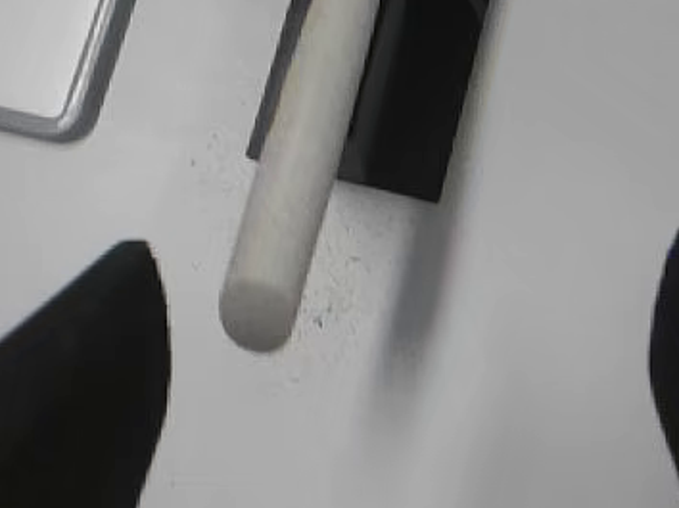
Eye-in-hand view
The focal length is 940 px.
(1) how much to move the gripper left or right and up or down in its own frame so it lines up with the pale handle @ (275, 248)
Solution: Left: 32 mm, then down: 46 mm
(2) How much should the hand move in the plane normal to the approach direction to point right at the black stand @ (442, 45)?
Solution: Right: 15 mm, then down: 58 mm
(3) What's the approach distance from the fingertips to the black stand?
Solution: Around 259 mm
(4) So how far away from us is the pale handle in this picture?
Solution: Around 220 mm
